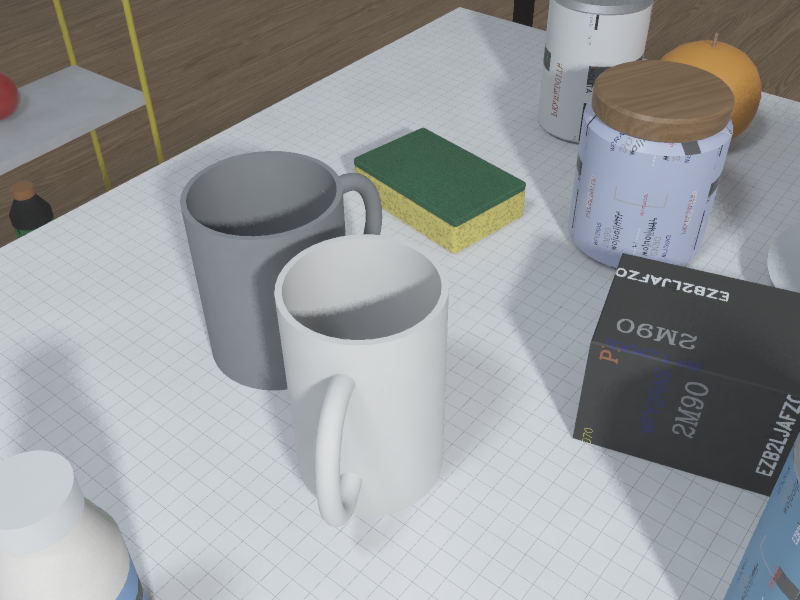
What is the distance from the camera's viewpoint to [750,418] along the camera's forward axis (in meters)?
0.374

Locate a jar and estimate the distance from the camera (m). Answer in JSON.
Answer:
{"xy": [649, 161], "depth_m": 0.473}

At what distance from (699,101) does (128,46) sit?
287.2cm

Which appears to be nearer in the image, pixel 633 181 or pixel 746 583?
pixel 746 583

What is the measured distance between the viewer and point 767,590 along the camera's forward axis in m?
0.289

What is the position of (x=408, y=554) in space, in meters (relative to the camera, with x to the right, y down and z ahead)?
(0.004, 0.115, 0.378)

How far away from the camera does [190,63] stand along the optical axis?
287.4 centimetres

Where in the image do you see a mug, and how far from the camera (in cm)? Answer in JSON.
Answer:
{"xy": [258, 261], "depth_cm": 39.9}

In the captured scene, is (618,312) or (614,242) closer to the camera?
(618,312)

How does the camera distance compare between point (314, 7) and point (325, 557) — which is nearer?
point (325, 557)

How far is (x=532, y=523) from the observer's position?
390mm

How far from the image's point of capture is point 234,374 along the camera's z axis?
1.502 ft

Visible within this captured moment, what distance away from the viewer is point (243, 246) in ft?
1.290

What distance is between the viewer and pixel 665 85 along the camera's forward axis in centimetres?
49.1

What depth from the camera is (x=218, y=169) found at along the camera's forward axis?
443 millimetres

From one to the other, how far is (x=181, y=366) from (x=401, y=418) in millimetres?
171

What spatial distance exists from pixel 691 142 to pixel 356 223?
0.736 ft

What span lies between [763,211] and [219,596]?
44.1 centimetres

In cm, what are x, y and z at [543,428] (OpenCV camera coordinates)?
(7.5, 6.7, 43.4)
